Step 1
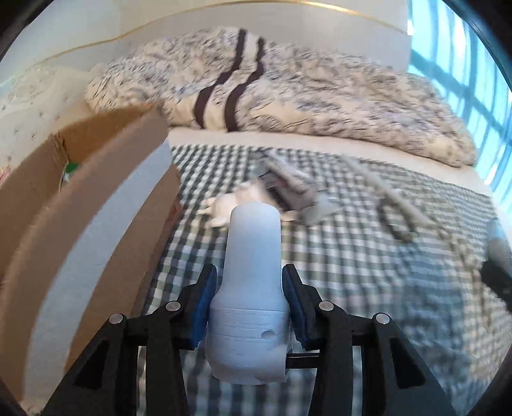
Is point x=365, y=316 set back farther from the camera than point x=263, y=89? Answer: No
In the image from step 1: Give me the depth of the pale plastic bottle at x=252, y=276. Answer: 98 millimetres
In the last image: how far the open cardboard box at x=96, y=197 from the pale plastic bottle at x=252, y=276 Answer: 102 millimetres
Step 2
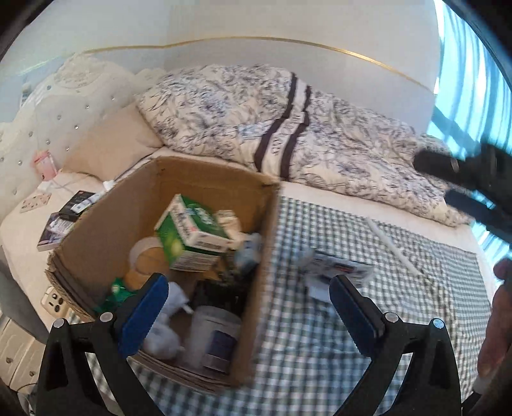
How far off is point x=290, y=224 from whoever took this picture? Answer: 437 millimetres
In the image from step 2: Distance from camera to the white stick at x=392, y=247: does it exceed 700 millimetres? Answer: No
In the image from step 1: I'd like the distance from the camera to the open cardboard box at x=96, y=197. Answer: 91 millimetres
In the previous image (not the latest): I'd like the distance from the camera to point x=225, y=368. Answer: 73 millimetres
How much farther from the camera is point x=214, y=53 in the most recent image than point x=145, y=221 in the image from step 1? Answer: 857 millimetres
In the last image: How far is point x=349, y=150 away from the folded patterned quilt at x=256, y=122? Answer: 383 millimetres
